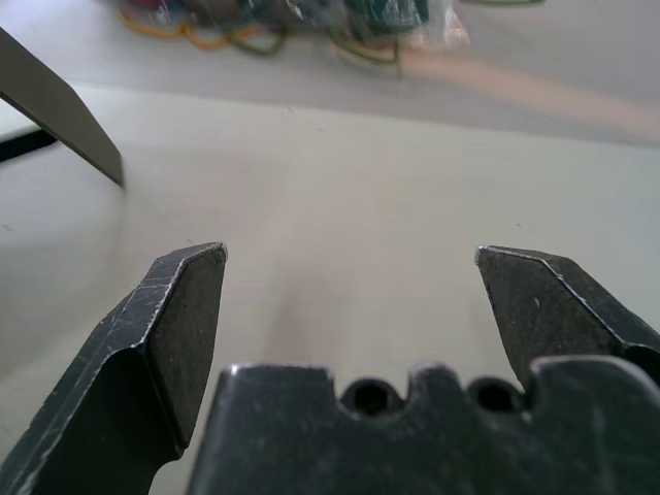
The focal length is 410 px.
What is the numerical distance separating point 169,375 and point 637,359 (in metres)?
0.070

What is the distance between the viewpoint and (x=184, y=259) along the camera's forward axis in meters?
0.078

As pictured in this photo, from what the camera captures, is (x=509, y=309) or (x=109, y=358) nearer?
(x=109, y=358)

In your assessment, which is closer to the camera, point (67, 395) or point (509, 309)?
point (67, 395)

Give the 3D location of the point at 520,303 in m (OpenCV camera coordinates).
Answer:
(0.041, 0.012, 0.084)

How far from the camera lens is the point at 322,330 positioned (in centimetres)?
13.2

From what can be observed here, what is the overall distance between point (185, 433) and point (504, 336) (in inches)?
2.75

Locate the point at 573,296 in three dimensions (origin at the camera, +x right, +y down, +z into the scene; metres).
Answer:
(0.043, 0.008, 0.069)

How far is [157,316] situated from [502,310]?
7.3 cm

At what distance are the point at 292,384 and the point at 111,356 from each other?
0.085ft

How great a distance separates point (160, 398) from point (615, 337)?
70 mm

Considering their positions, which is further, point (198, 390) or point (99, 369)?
point (198, 390)

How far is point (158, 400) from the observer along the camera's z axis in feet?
0.205

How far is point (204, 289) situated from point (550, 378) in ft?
0.209

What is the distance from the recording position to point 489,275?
101mm

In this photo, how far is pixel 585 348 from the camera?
0.212 ft

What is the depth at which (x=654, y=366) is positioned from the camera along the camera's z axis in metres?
0.057

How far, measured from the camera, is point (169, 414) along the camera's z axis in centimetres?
6.5

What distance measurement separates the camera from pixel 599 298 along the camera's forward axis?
2.70 inches

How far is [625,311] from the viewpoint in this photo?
66 mm

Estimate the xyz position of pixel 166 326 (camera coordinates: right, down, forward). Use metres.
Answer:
(-0.025, 0.013, 0.064)
